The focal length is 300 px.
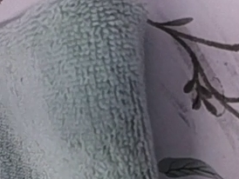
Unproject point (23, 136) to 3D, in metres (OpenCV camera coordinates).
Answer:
(-0.042, 0.019, 0.123)

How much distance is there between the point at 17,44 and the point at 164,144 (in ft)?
0.23

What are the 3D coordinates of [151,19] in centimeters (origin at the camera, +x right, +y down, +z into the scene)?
(1.1, -2.5, 10.2)

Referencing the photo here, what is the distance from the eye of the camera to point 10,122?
0.421 ft

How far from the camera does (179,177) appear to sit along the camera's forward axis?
0.09m

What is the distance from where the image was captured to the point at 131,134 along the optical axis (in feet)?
0.29

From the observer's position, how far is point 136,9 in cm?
9.0

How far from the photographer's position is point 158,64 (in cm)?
9.9

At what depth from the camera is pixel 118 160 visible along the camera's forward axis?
8.9 centimetres

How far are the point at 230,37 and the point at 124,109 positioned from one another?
1.52 inches

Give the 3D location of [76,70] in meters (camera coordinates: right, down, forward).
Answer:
(-0.014, -0.006, 0.095)

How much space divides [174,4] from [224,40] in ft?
0.07

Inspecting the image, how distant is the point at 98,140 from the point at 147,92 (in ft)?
0.08

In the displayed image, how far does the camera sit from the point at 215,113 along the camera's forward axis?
86 mm

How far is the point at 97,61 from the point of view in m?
0.09

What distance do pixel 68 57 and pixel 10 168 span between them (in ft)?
0.22

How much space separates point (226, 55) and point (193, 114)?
21 mm

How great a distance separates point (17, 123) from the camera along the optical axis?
0.407 feet
